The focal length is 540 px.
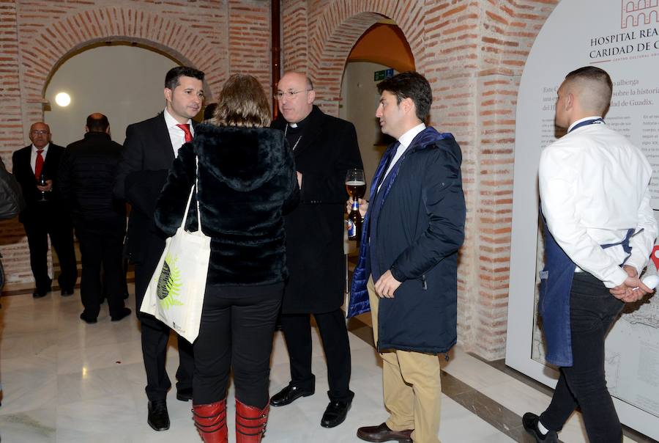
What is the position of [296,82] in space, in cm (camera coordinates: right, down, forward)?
(-18, -76, 294)

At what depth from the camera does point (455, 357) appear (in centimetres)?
418

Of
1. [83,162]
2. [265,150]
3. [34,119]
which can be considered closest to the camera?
[265,150]

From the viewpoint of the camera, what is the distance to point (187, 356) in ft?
11.2

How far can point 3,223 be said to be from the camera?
6508 millimetres

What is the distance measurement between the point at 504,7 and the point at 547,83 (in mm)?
709

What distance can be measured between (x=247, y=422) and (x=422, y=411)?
0.81 metres

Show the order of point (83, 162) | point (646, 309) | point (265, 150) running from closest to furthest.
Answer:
point (265, 150) → point (646, 309) → point (83, 162)

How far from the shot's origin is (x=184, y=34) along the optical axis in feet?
23.5

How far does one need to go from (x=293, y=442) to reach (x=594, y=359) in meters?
1.62

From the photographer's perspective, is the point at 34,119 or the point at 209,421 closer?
the point at 209,421

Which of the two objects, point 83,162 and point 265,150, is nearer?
point 265,150

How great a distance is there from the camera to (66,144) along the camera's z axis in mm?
10117

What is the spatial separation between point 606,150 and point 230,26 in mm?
6042

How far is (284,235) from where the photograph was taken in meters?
2.36

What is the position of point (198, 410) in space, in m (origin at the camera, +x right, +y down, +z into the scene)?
(-0.59, 0.85, 2.43)

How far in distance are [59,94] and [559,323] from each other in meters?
10.2

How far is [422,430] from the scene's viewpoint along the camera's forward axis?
252 cm

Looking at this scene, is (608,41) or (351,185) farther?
(608,41)

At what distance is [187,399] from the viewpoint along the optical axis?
3445 millimetres

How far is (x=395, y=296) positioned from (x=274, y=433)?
4.09 ft

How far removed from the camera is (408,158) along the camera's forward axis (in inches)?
93.7

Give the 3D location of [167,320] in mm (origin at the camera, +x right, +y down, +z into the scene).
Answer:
(-689, 419, 2295)
